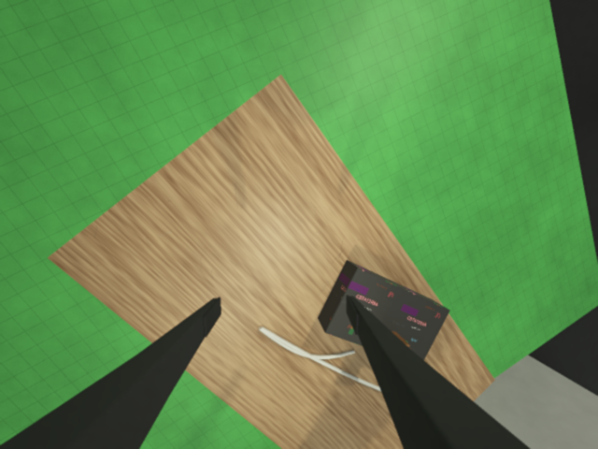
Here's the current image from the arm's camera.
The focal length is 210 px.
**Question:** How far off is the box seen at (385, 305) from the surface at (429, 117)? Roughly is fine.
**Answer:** 24 cm

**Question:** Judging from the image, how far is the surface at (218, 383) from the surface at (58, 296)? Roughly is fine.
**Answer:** 20 cm

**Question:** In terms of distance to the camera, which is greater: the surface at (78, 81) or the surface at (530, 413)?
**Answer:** the surface at (530, 413)

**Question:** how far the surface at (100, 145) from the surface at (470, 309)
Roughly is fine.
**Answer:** 52 cm

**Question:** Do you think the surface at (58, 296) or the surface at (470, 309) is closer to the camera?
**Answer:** the surface at (58, 296)

